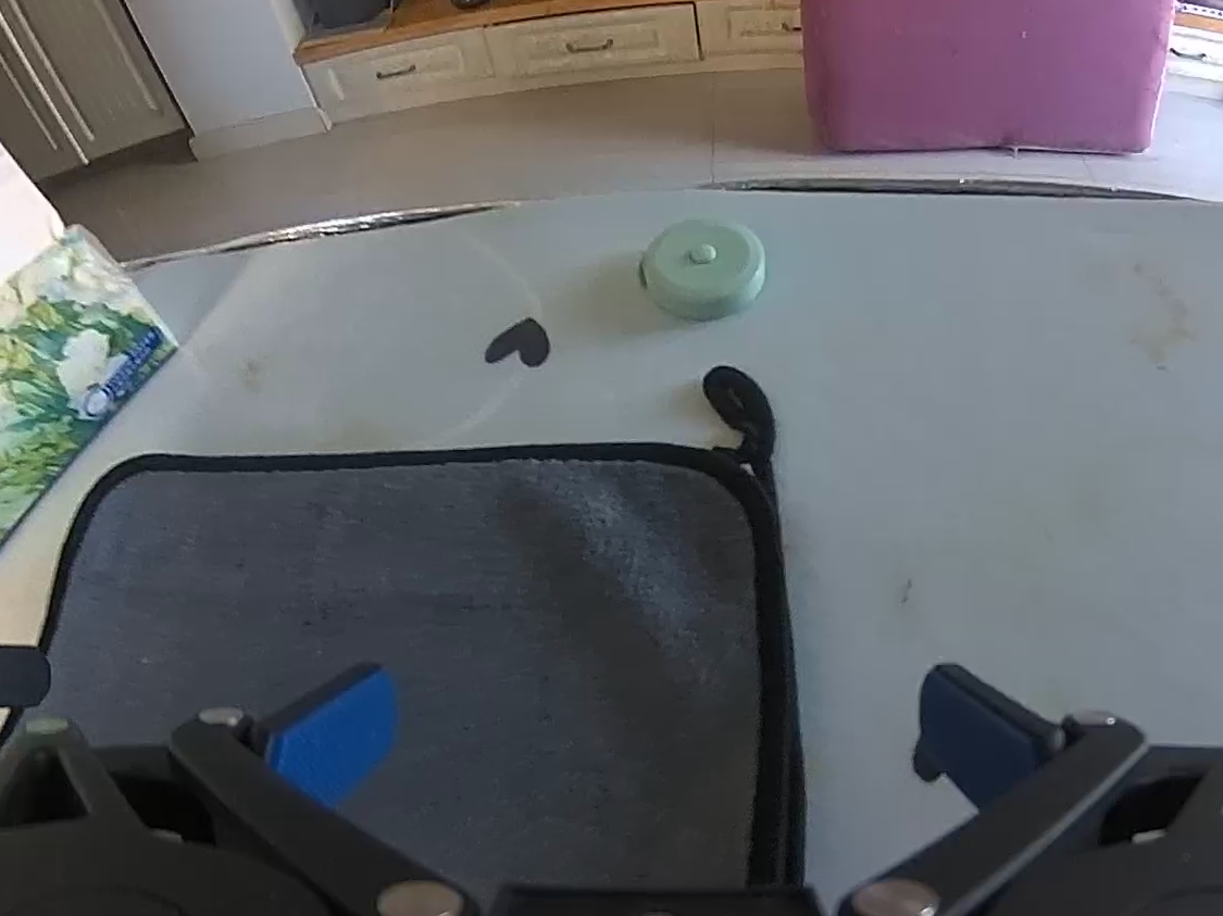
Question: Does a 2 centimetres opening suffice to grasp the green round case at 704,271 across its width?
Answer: no

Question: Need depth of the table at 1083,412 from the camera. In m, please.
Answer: Looks like 0.280 metres.

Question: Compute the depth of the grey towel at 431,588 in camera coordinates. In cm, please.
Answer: Roughly 26.8 centimetres from the viewpoint.

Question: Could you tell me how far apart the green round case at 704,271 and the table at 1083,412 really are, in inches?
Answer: About 6.4 inches apart.

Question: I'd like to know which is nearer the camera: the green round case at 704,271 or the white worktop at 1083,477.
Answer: It looks like the white worktop is nearer.

